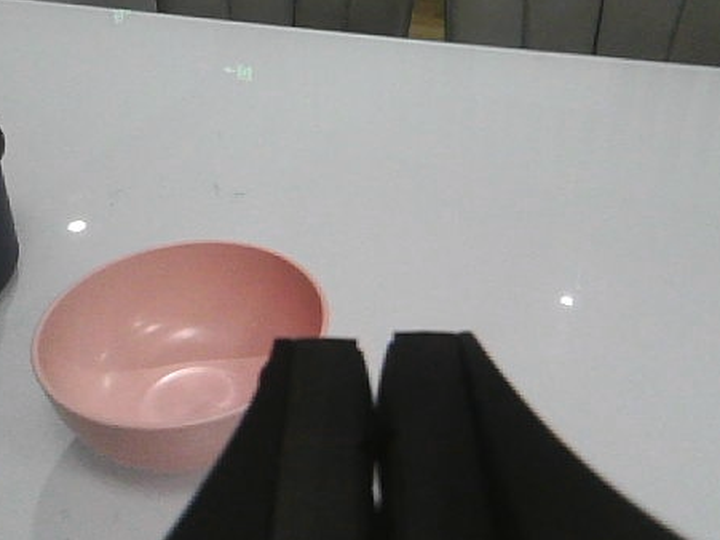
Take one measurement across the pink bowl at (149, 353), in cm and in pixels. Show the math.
Real size ≈ 12.9 cm
Opposite edges: (83, 440), (250, 247)
Size in the image = √((250 - 83)² + (440 - 247)²) = 255 px
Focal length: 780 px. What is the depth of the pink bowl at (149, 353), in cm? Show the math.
Depth = focal length × real size / size in the image = 780 × 12.9 / 255 = 39.5 cm
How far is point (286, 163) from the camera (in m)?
0.631
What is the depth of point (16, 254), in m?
0.495
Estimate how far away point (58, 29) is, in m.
0.917
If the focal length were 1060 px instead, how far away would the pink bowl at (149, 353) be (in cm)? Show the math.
Depth = focal length × real size / size in the image = 1060 × 12.9 / 255 = 53.6 cm
